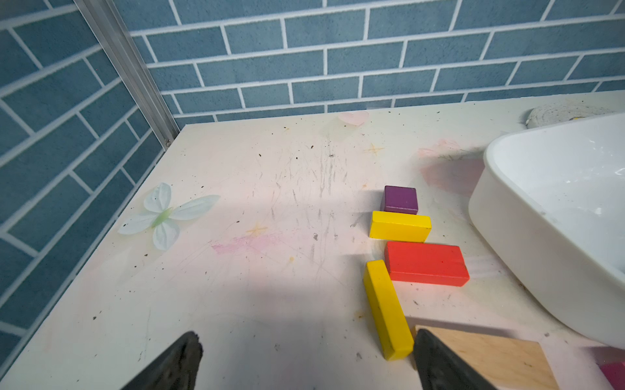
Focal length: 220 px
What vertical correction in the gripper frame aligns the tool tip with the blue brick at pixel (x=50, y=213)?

0.034 metres down.

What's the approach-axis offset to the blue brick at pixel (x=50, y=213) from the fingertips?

0.170 metres.

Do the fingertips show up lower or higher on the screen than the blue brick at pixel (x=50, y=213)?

Lower.

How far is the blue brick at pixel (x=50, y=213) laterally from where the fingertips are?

0.306 metres to the left.

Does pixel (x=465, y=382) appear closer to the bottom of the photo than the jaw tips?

Yes.

